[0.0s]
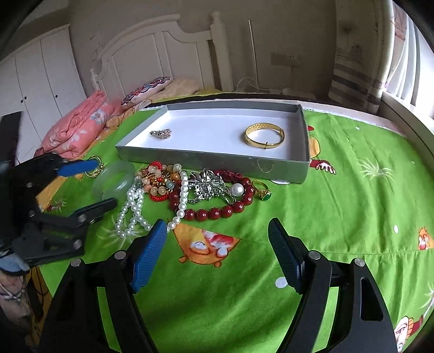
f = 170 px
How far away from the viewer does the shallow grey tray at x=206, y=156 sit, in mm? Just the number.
190

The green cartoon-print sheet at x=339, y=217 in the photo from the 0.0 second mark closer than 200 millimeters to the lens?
Yes

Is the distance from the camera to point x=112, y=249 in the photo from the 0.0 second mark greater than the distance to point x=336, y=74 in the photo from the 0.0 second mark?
No

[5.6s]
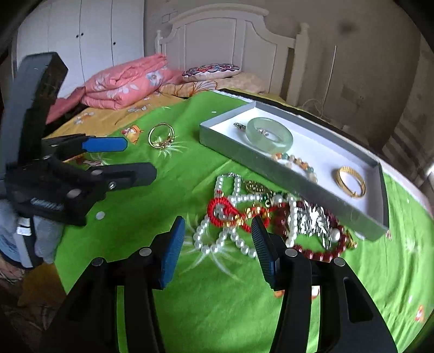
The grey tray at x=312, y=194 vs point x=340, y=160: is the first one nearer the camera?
Yes

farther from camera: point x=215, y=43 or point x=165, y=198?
point x=215, y=43

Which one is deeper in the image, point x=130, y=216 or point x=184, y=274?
point x=130, y=216

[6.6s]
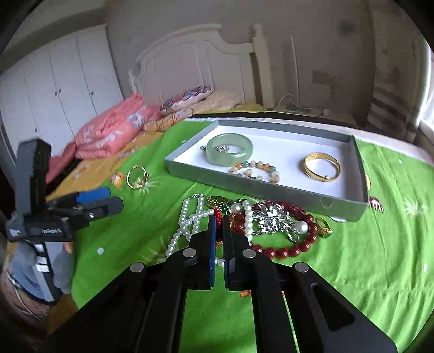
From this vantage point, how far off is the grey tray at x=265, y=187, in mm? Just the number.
183

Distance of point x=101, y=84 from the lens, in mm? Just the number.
1517

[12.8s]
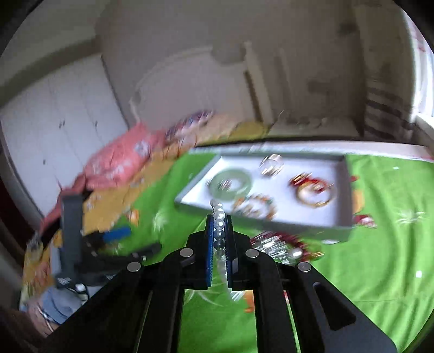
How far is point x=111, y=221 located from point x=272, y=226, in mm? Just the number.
789

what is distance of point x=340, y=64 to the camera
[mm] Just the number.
590

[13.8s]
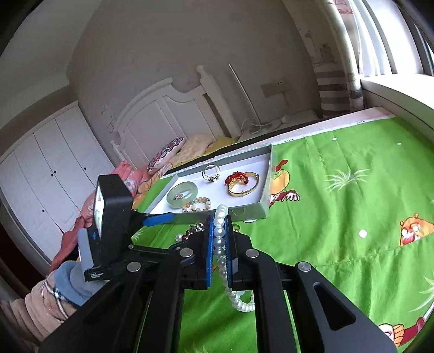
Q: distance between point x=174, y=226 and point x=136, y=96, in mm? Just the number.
1400

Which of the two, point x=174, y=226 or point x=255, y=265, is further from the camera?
point x=174, y=226

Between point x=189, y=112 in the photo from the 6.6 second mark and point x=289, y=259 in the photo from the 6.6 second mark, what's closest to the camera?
point x=289, y=259 in the photo from the 6.6 second mark

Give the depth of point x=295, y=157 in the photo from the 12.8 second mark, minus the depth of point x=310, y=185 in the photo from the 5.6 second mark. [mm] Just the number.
146

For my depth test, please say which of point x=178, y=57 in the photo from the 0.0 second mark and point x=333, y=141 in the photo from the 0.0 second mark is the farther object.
point x=178, y=57 in the photo from the 0.0 second mark

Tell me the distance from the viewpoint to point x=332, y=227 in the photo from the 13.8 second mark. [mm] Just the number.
153

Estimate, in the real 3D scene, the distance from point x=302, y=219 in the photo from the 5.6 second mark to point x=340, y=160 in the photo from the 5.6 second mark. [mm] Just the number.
179

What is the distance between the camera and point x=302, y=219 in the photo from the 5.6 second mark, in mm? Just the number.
149

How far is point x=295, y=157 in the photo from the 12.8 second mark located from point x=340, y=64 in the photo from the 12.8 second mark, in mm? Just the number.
869

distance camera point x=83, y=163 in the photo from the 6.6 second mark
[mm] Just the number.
964

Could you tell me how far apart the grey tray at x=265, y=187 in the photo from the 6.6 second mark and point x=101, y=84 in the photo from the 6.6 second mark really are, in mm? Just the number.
2414

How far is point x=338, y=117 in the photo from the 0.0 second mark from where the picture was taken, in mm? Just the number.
277

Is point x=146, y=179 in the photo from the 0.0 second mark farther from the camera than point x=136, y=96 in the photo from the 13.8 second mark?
No

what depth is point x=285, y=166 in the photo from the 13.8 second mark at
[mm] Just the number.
301

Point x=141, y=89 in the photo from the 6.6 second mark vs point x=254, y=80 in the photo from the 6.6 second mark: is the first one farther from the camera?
Yes

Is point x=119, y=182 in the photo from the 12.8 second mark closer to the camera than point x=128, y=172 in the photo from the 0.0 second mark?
No

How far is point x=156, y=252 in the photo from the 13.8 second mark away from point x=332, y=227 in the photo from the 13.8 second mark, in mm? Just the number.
210

